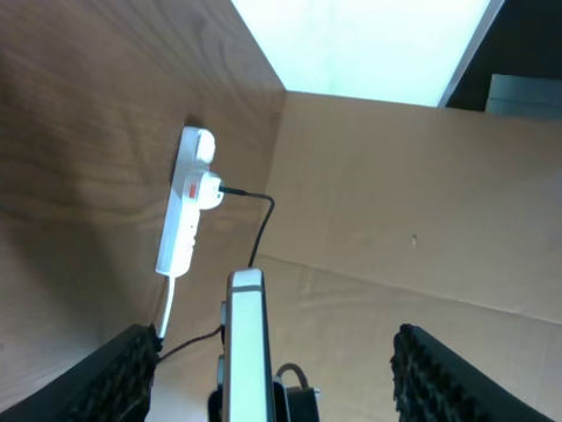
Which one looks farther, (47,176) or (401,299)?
(401,299)

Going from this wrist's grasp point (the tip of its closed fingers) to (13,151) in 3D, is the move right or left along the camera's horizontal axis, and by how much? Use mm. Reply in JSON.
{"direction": "left", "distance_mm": 203}

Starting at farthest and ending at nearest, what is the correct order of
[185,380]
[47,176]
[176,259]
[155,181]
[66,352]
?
[185,380] > [176,259] > [155,181] > [66,352] > [47,176]

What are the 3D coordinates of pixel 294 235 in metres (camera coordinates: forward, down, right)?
(0.908, 0.057, 0.032)

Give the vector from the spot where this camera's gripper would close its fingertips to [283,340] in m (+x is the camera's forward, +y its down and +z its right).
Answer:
(0.792, 0.268, 0.008)

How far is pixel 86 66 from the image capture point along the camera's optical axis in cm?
33.8

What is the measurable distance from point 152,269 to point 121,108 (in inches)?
8.69

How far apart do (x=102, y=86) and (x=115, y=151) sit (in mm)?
68

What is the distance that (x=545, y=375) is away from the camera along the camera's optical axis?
73.8 cm

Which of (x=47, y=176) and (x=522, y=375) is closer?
(x=47, y=176)

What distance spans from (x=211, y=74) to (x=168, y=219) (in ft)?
0.745

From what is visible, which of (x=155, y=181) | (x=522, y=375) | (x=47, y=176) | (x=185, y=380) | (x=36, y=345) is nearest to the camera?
(x=47, y=176)

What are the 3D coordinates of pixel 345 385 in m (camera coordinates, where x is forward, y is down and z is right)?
(0.841, 0.386, 0.144)

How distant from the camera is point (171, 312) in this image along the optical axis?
0.593 meters

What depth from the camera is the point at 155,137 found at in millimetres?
463

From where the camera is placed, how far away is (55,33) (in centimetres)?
30.2

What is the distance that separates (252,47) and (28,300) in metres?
0.557

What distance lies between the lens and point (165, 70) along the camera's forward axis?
45.5 centimetres

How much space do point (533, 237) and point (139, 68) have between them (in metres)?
0.775

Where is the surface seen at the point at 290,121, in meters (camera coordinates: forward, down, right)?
(0.945, -0.222, 0.024)

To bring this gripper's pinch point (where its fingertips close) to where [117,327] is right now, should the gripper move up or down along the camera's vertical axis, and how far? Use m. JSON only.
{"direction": "down", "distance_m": 0.109}

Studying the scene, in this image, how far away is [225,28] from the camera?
1.917 feet

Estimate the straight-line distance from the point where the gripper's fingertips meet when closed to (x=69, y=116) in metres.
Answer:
0.322

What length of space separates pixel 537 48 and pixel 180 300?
0.767 m

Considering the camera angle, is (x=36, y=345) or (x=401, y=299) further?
(x=401, y=299)

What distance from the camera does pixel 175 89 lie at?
1.591ft

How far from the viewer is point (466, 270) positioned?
31.21 inches
